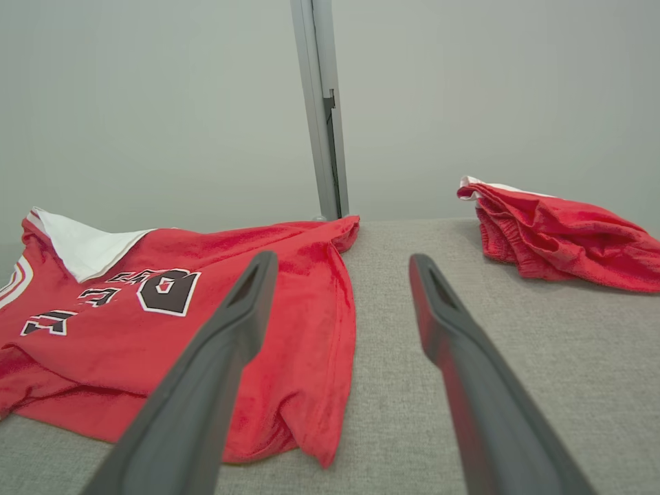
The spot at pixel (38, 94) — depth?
about 69.2 centimeters
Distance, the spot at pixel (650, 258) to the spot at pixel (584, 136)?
about 43.8 centimeters
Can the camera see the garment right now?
yes
